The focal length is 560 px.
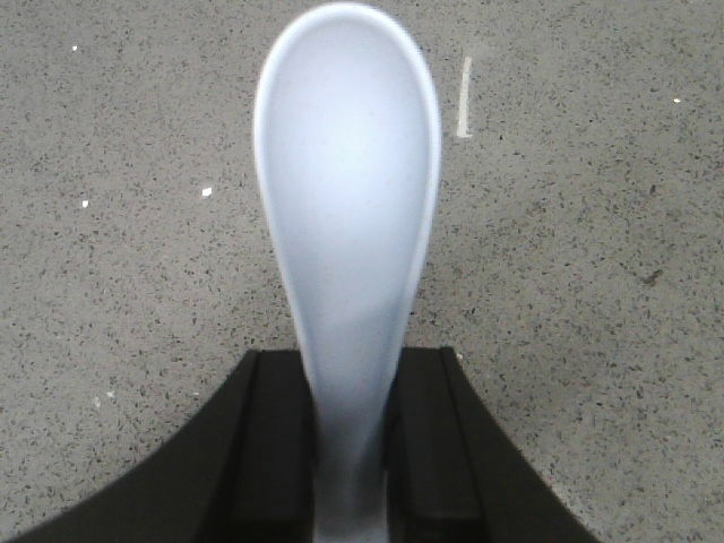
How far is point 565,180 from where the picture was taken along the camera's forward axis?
338 mm

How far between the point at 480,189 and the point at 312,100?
9.70 inches

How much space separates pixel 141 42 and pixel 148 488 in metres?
0.396

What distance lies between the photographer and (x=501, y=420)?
29.2cm

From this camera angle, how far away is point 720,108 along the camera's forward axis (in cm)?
34.8

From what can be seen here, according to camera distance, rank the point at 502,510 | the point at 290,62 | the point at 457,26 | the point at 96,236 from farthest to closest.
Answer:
the point at 457,26, the point at 96,236, the point at 290,62, the point at 502,510

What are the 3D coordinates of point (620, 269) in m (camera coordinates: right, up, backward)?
(0.152, -0.012, -0.316)

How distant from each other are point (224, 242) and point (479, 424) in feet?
0.890

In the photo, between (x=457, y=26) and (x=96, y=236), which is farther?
(x=457, y=26)

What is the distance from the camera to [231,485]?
0.248 feet

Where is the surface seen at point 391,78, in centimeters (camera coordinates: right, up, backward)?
(0.8, 3.2, -10.5)

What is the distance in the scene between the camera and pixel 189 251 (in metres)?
0.340

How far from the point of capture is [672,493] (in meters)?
0.274

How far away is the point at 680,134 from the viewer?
344 mm

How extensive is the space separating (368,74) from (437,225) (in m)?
0.234

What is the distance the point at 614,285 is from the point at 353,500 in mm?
254

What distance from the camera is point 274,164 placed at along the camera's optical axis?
0.101 m

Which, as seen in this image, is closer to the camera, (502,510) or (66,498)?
(502,510)

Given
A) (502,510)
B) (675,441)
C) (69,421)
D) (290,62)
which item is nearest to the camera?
(502,510)

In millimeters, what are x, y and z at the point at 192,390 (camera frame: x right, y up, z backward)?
(-86, -79, -309)

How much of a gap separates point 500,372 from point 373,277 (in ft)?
0.687

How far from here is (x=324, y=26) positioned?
0.322 feet
